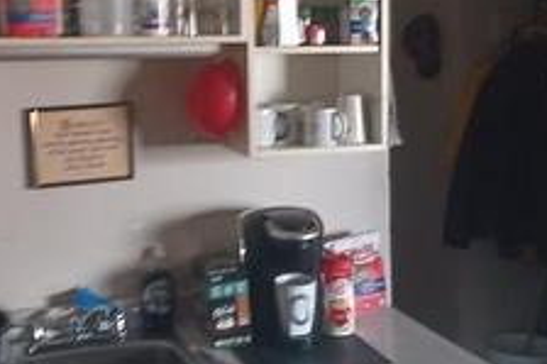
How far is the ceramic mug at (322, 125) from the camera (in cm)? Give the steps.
Opposite edges: (324, 104), (324, 148)
Real size ≈ 9.4 cm
Size in the image = 148 - 104 = 44 px
Focal length ≈ 910 px
Depth = focal length × real size / size in the image = 910 × 9.4 / 44 = 194.4 cm
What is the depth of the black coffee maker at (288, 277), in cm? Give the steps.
Opposite edges: (283, 206), (283, 346)
Real size ≈ 28.9 cm
Size in the image = 346 - 206 = 140 px
Depth = focal length × real size / size in the image = 910 × 28.9 / 140 = 187.8 cm
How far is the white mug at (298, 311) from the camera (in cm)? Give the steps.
Opposite edges: (295, 272), (295, 342)
Real size ≈ 14.0 cm
Size in the image = 342 - 272 = 70 px
Depth = focal length × real size / size in the image = 910 × 14.0 / 70 = 182.0 cm
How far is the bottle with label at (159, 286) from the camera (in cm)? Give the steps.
Opposite edges: (156, 244), (156, 337)
Real size ≈ 19.8 cm
Size in the image = 337 - 244 = 93 px
Depth = focal length × real size / size in the image = 910 × 19.8 / 93 = 193.7 cm
